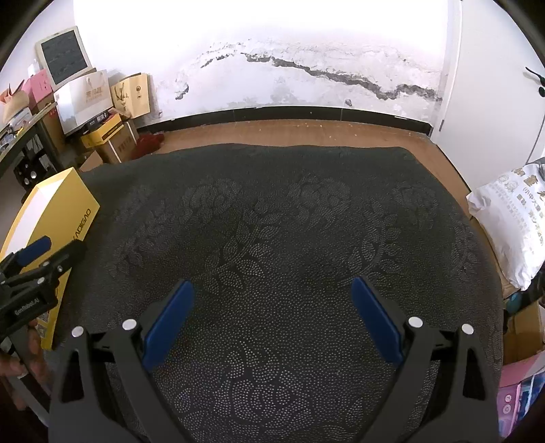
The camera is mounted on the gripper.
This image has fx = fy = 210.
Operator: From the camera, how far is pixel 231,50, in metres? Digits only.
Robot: 1.001
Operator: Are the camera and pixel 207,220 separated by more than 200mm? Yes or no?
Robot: Yes.
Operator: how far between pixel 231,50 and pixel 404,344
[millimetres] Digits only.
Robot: 1548
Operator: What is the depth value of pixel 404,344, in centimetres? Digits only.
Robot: 6.0
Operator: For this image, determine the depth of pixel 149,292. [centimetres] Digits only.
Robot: 21.1
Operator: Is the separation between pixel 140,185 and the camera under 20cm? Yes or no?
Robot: No.
